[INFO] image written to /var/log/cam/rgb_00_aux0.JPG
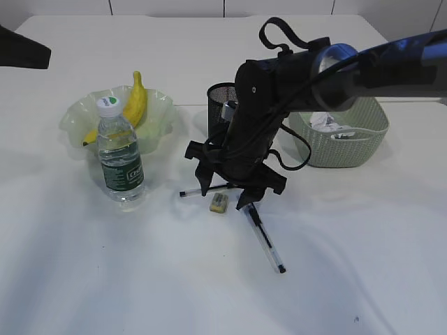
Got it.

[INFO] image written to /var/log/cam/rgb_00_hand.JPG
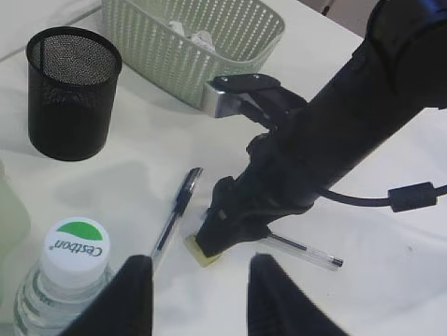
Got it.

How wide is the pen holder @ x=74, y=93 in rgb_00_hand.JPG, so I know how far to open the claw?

0.078 metres

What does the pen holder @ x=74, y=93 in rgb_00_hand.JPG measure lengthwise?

0.130 metres

